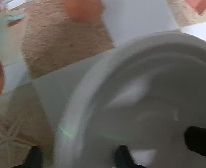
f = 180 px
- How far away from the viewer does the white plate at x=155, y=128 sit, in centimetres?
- Looks like 12.0 centimetres.
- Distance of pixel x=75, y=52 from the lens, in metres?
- Around 0.118 metres.
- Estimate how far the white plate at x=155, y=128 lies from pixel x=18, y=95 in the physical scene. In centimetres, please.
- The distance is about 9.7 centimetres.
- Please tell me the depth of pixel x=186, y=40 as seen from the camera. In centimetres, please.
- It's about 8.3 centimetres away.
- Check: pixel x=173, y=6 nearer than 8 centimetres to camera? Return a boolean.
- false
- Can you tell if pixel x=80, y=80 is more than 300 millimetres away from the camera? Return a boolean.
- false
